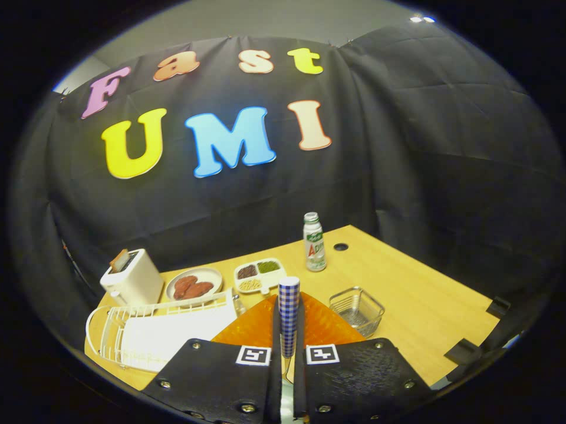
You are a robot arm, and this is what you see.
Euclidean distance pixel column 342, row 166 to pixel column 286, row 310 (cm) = 94.3
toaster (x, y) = column 131, row 276
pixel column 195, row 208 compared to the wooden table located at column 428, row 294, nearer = wooden table located at column 428, row 294
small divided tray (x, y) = column 260, row 275
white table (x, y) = Can't see any white table.
